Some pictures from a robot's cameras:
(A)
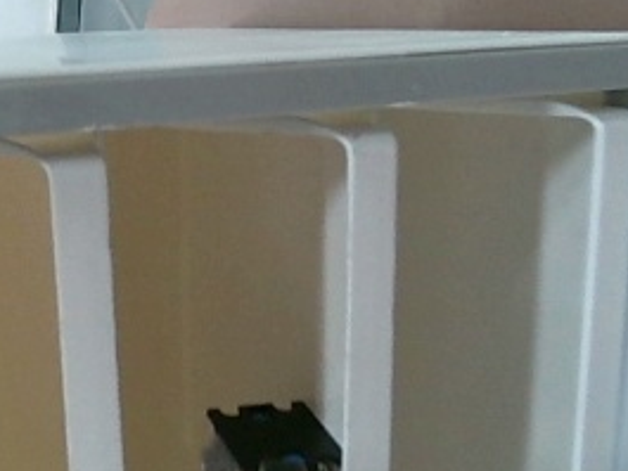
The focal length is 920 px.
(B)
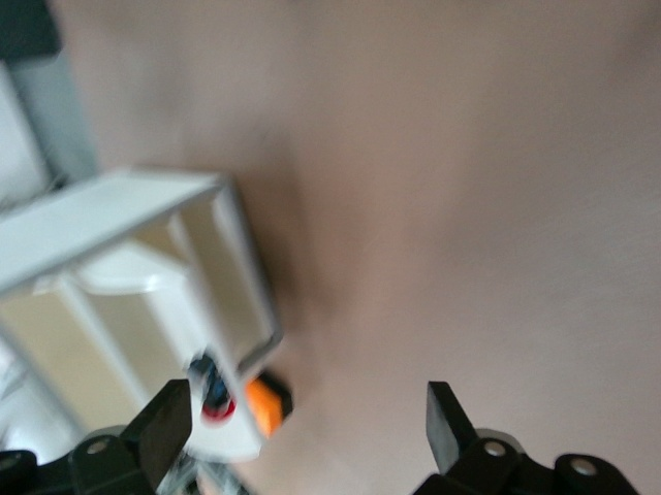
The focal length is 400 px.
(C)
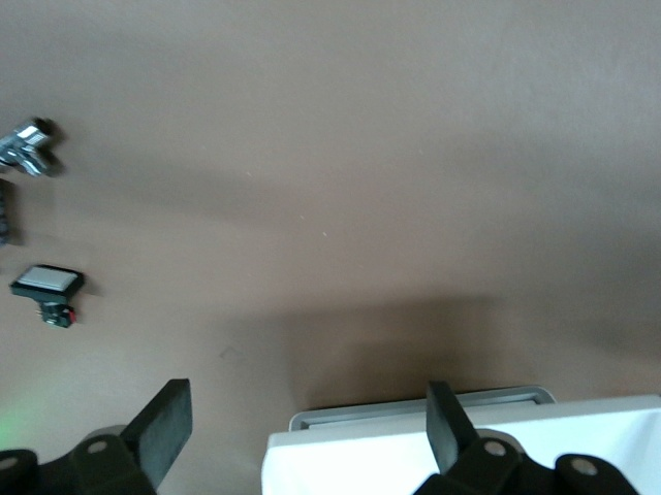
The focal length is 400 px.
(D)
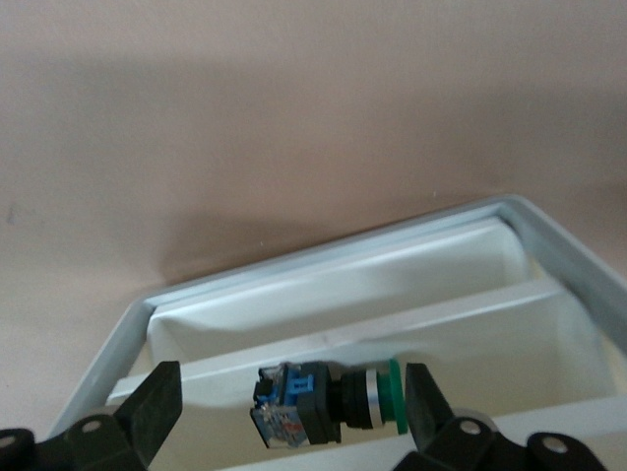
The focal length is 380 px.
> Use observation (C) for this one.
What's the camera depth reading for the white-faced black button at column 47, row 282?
That's 368 mm.
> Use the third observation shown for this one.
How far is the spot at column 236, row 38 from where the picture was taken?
300 mm from the camera.
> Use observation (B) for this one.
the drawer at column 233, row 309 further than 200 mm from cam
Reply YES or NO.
YES.
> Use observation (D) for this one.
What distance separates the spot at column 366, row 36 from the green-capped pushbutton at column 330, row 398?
Somewhere around 193 mm.
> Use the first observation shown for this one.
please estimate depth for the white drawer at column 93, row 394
I'd say 193 mm.
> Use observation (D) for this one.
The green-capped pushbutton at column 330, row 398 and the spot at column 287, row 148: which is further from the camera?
That would be the spot at column 287, row 148.
